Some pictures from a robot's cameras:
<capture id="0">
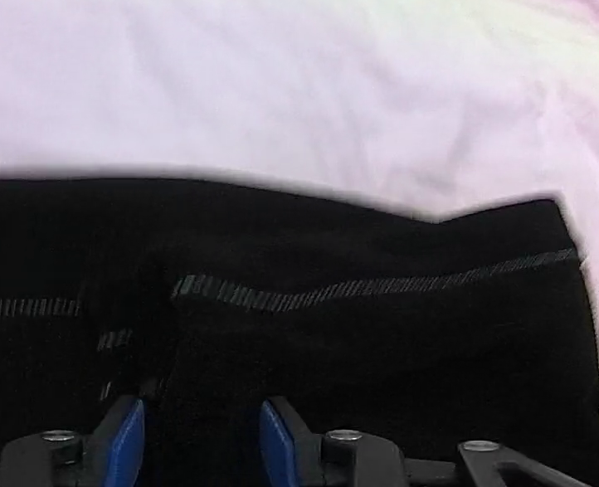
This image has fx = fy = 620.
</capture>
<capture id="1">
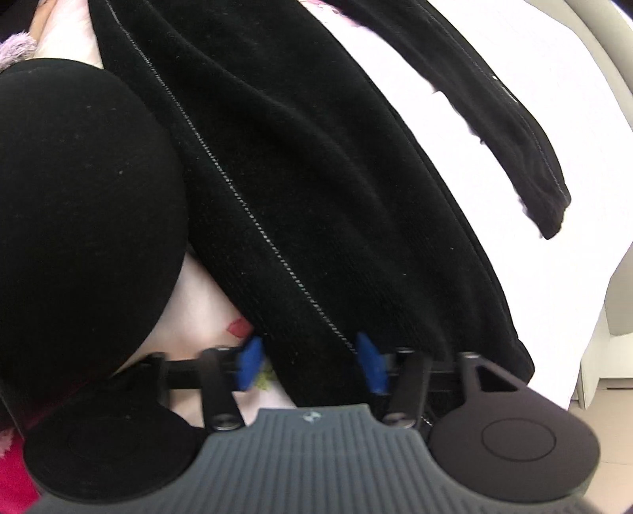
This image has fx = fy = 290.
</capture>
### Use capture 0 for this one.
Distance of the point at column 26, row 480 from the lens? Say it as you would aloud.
eight centimetres

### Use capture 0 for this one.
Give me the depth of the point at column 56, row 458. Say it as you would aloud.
nine centimetres

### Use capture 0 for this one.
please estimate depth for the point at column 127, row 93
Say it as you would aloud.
thirty-three centimetres

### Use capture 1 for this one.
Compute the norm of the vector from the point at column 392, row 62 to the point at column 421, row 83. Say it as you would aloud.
four centimetres

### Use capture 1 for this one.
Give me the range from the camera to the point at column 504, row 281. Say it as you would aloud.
twenty-four centimetres

